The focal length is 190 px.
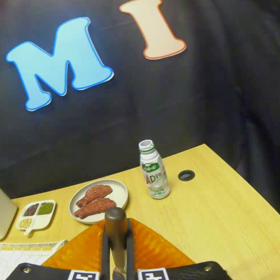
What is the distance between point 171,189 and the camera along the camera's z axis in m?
0.545

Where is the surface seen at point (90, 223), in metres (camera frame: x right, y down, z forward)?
(-0.131, 0.267, 0.460)

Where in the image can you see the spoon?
(116, 237)

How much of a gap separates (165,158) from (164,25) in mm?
584

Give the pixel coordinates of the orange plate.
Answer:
[159,251]

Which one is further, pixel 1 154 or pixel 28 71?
pixel 1 154

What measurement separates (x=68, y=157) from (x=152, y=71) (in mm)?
486

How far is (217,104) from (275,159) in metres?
0.353

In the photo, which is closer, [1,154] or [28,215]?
[28,215]

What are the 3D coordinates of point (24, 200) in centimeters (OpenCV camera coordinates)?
(-49.6, 30.1, 66.5)

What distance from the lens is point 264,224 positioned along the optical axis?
309mm

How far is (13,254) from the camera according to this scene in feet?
1.192

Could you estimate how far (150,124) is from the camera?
698 mm

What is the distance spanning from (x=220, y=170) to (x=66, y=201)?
0.543 meters

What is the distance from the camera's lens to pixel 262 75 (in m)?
0.548

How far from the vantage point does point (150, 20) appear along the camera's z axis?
0.548 metres

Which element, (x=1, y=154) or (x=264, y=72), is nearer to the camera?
(x=264, y=72)

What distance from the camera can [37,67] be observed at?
21.37 inches

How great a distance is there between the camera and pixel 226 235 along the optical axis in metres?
0.326
